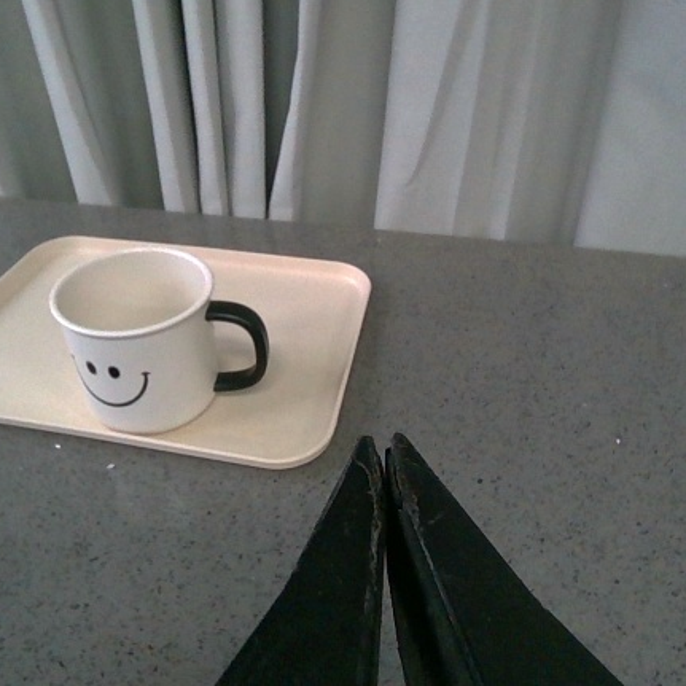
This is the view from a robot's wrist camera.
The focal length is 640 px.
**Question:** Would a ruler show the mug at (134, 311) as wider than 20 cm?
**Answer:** No

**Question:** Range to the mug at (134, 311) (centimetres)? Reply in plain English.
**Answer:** From where the picture was taken, the mug at (134, 311) is about 42.2 cm away.

